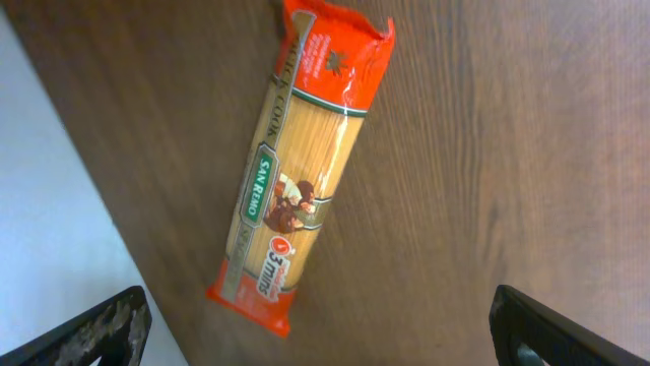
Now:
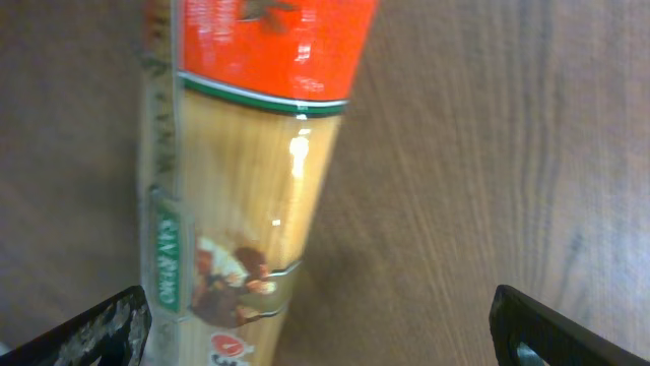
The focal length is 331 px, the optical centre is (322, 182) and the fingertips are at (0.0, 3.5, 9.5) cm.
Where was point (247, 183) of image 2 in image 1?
[312, 145]
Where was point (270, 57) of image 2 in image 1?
[335, 86]
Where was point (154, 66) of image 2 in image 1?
[282, 83]
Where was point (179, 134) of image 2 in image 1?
[284, 116]
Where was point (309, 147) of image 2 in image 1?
[346, 130]
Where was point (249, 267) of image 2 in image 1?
[303, 193]
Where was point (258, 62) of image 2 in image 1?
[329, 87]
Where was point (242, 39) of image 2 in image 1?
[323, 77]
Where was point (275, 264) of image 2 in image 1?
[318, 194]
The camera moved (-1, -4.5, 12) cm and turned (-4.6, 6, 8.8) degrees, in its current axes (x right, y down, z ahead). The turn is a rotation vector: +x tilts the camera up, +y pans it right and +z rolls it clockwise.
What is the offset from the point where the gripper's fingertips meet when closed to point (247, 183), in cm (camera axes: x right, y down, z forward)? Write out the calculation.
Same point in image 1: (312, 145)
Lens distortion: small
With the camera's turn undone = (312, 145) rotated by (4.6, -6, -8.8) degrees = (269, 122)
Disparity in y = 122 - 183 = -61 px
Pixels from centre = 122 - 182 = -60 px
Depth = (focal length · move down - pixels from centre · move ahead) / disparity = (331 · (-4.5) - (-60) · 12) / (-61) = (-1489.5 - (-720)) / (-61) = -769.5 / (-61) = 12.6 cm
Right of the camera = (x - centre x) · depth / focal length = (247 - 322) · 12.6 / 331 = -2.9 cm
Down from the camera = (y - centre y) · depth / focal length = (183 - 182) · 12.6 / 331 = 0.0 cm
From the fingertips = (right, down, depth) - fingertips = (-2.9, 0.0, 12.6) - (0.0, 3.5, 9.5) = (-2.9, -3.5, 3.1) cm
Between the fingers? no
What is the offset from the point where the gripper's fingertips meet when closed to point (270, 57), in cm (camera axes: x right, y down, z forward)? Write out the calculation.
Same point in image 1: (335, 86)
Lens distortion: small, but the parallax is too slight for a reliable depth
Estimated depth ≈ 10.1 cm
Right of the camera = (x - centre x) · depth / focal length = (270 - 322) · 10.1 / 331 = -1.6 cm
Down from the camera = (y - centre y) · depth / focal length = (57 - 182) · 10.1 / 331 = -3.8 cm
From the fingertips = (right, down, depth) - fingertips = (-1.6, -3.8, 10.1) - (0.0, 3.5, 9.5) = (-1.6, -7.3, 0.6) cm
Between the fingers? no
